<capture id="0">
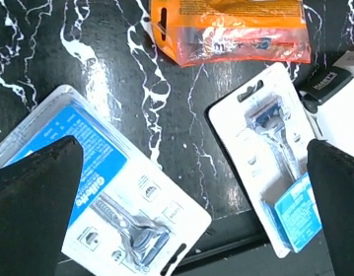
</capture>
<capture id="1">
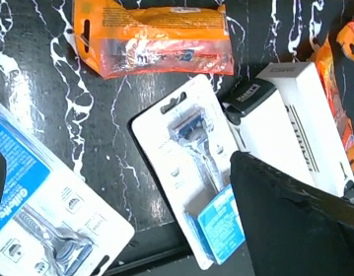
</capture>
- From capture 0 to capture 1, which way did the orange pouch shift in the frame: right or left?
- Left.
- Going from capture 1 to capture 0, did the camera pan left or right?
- Left.
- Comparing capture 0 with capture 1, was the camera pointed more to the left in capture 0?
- Yes.
